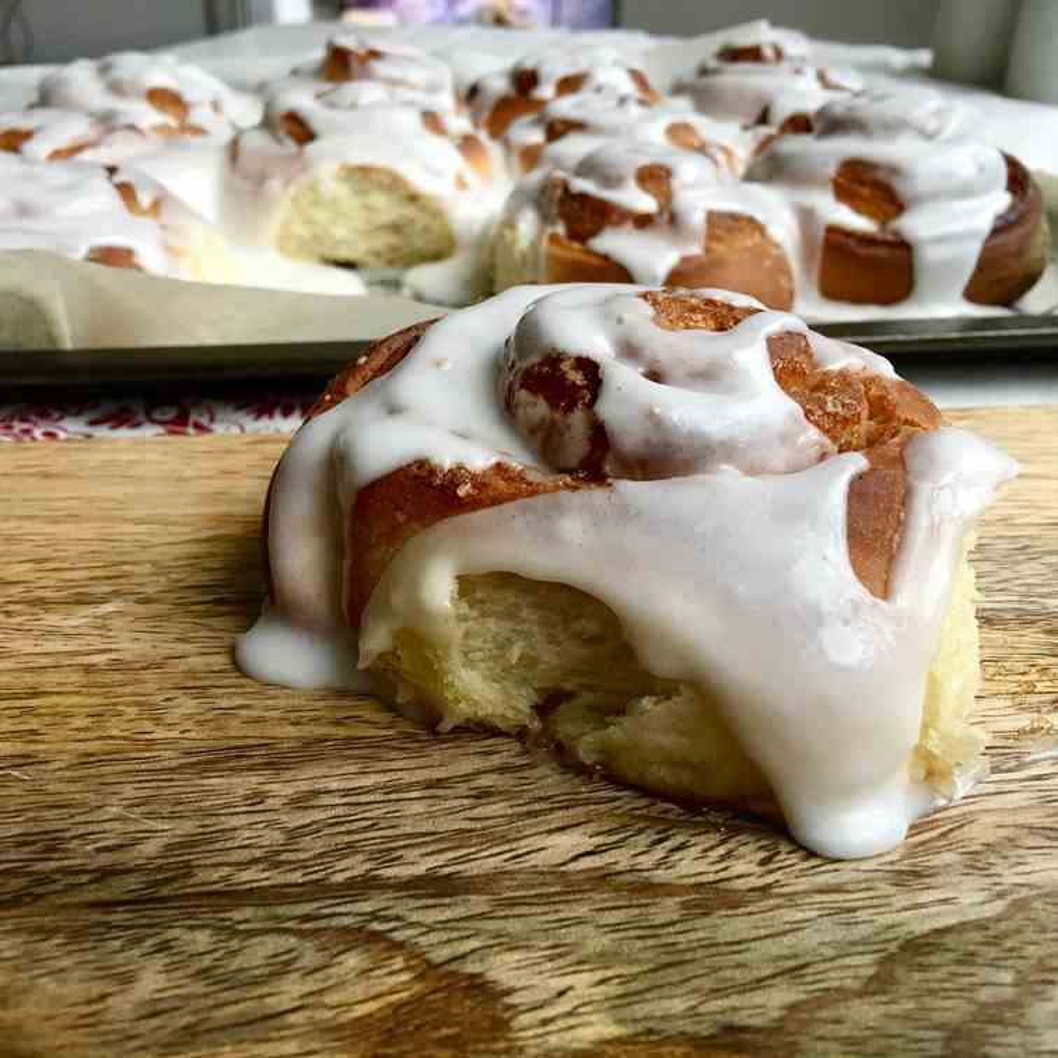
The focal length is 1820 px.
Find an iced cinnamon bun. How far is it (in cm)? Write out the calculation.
Location: (645, 554)
Opposite edges: (281, 465), (976, 633)
Span in pixels = √((976 − 281)² + (633 − 465)²) = 715 px
True span ≈ 9.3 cm
Distance from the camera = focal length × true span ÷ span in pixels = 1820 × 9.3 ÷ 715 = 23.7 cm
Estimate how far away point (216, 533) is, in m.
0.288
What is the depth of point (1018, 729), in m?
0.244
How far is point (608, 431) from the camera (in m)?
0.236
